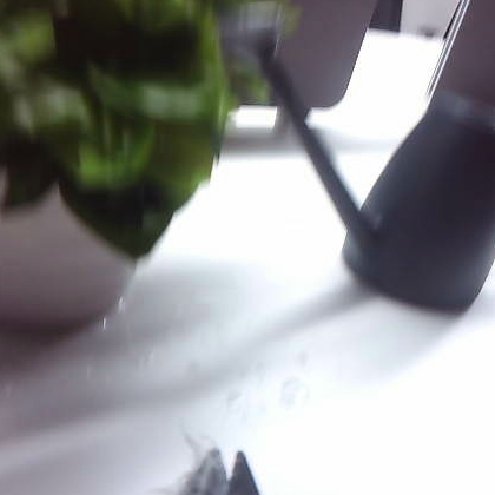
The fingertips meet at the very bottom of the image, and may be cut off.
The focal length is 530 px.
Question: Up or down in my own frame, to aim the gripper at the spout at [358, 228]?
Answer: down

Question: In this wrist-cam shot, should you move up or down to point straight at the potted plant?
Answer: up

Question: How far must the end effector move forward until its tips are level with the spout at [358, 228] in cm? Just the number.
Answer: 35.5

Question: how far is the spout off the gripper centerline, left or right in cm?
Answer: 7.7 right

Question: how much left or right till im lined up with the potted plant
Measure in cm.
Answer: 6.8 left

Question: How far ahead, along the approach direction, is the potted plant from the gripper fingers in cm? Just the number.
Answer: 12.5

